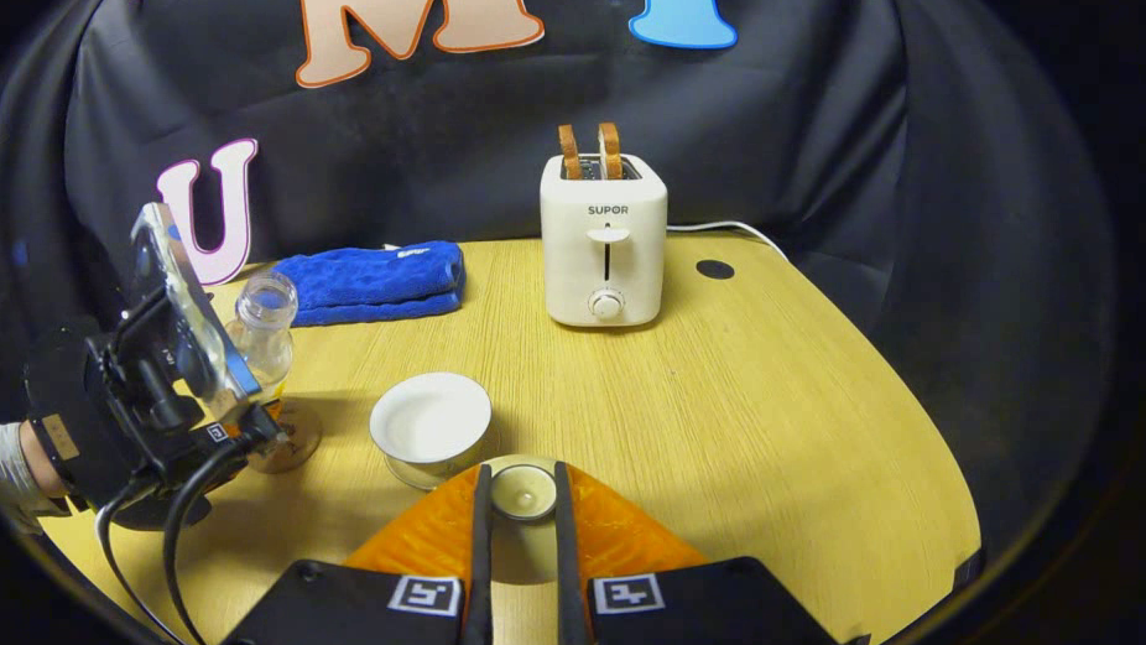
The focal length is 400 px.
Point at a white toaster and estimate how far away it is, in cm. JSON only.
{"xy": [604, 216], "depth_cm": 34.7}
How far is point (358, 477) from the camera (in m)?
0.272
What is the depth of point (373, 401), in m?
0.352
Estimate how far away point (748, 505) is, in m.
0.219
